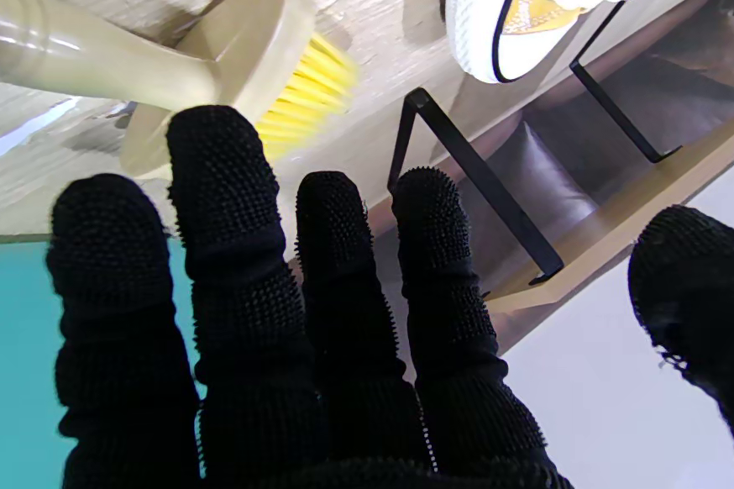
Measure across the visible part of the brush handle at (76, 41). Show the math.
Real size ≈ 1.9 cm
Edges: (57, 92), (88, 13)
Size in the image = √((88 - 57)² + (92 - 13)²) = 85 px
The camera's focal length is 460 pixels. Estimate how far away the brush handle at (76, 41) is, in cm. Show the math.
Depth = focal length × real size / size in the image = 460 × 1.9 / 85 = 10.3 cm
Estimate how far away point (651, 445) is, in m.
0.449
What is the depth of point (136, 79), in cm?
11.8
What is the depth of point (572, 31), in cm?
41.1
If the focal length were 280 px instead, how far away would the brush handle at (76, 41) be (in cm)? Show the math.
Depth = focal length × real size / size in the image = 280 × 1.9 / 85 = 6.3 cm
